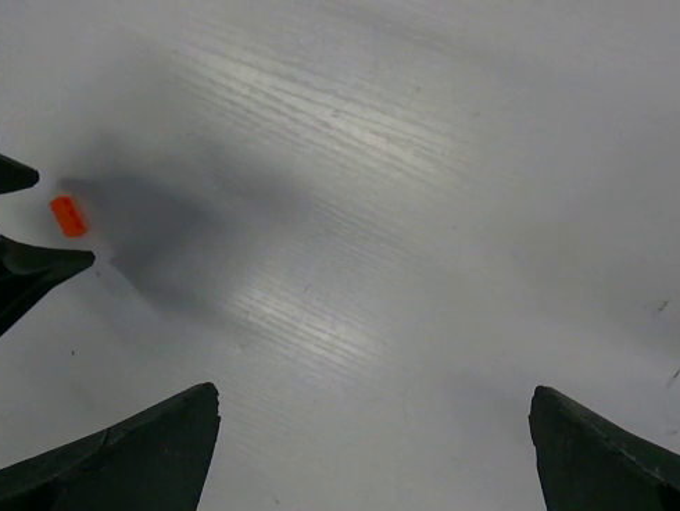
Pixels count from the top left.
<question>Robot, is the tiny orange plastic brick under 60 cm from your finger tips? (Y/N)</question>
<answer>Y</answer>
